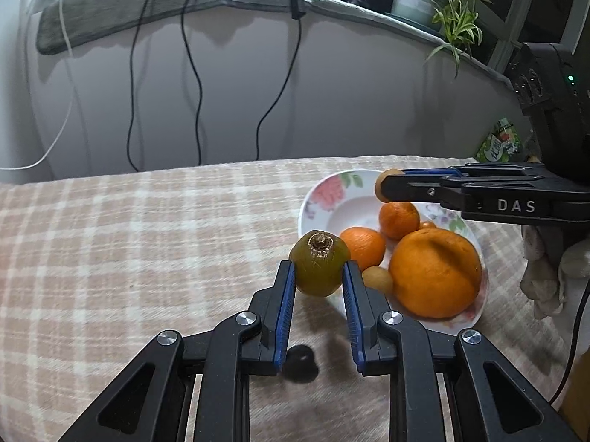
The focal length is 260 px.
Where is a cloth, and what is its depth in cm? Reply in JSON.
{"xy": [100, 264], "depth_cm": 14.6}
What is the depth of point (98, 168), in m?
0.356
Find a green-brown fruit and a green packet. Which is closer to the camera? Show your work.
Green-brown fruit: at (320, 255), depth ~ 11.7 cm
Green packet: at (500, 145), depth ~ 70.5 cm
Depths: 11.7 < 70.5
Closer: green-brown fruit
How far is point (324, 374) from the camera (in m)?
0.143
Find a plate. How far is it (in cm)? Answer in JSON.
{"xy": [344, 201], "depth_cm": 24.1}
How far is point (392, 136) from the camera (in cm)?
60.0
